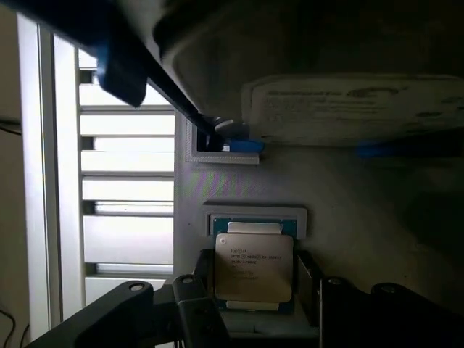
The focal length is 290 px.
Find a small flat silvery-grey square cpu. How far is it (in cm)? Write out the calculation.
Pixel: (254, 267)
Opposite edges: (253, 301), (255, 234)
Apparent span = sqrt((255 - 253)**2 + (301 - 234)**2) = 67 px
Actual span ~ 3.4 cm
Distance from the camera = focal length * actual span / apparent span = 290 * 3.4 / 67 = 14.7 cm
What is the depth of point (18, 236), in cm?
18.3
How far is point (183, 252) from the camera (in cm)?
16.8
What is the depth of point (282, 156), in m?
0.162
